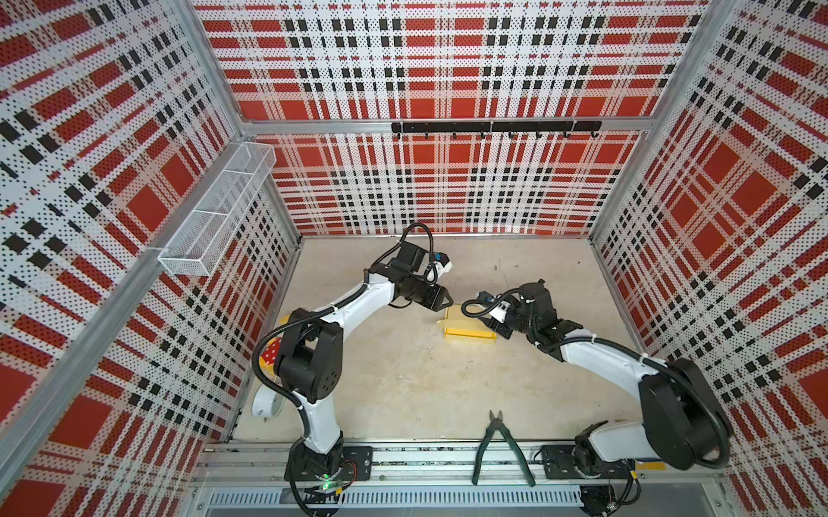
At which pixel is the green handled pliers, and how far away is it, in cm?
(496, 423), 80.3 cm
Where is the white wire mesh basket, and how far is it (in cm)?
(221, 207), 78.1 cm
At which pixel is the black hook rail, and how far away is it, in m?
(398, 129), 0.901 m
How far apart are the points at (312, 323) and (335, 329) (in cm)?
5.4
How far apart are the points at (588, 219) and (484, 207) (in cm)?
40.4
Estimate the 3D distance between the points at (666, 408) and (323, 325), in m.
0.51
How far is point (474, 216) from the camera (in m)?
1.24
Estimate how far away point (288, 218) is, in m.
1.18
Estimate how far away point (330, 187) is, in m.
1.10
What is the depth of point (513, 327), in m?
0.76
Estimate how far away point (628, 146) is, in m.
0.98
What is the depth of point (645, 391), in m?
0.44
